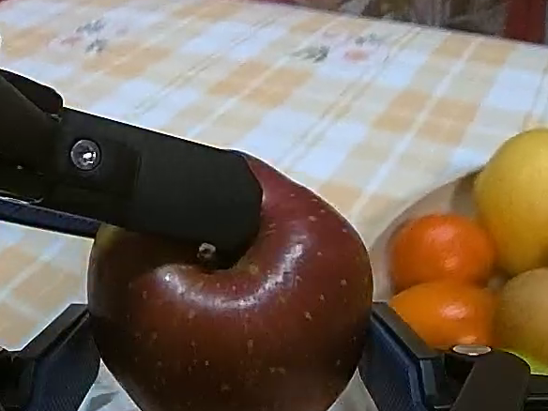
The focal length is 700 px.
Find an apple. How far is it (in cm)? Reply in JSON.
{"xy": [232, 357], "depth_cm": 11.6}
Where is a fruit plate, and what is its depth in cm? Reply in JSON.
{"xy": [456, 189], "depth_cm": 26.4}
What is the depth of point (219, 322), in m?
0.117
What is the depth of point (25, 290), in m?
0.275
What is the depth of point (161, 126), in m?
0.380
